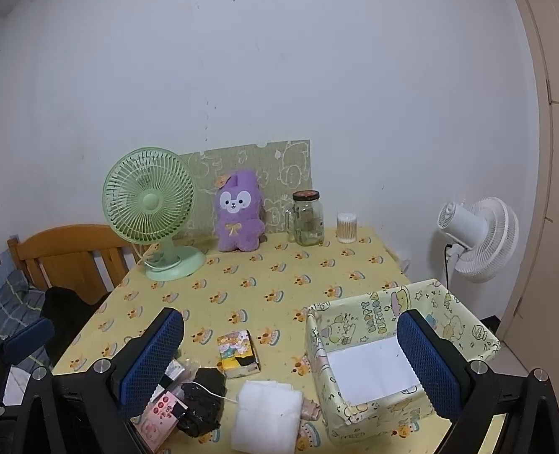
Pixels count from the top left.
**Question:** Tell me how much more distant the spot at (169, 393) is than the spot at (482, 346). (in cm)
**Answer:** 5.8

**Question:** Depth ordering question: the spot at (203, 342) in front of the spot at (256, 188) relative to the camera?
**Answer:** yep

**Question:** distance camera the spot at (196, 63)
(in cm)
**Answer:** 63.2

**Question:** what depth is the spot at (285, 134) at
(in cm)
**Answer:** 71.9

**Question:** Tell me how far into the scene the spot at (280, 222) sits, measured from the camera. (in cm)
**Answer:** 81.1

